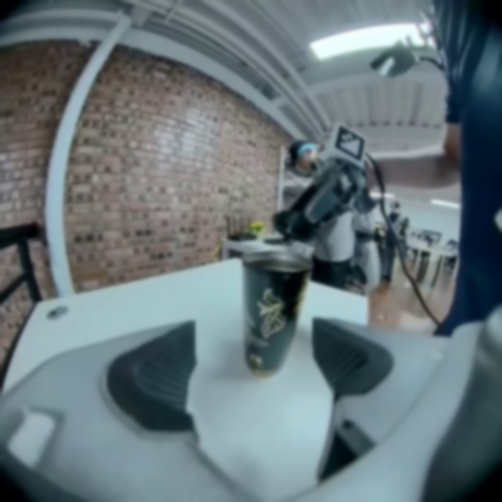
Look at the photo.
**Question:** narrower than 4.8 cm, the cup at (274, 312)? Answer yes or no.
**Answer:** No

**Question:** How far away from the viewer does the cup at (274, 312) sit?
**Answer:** About 17.6 cm.

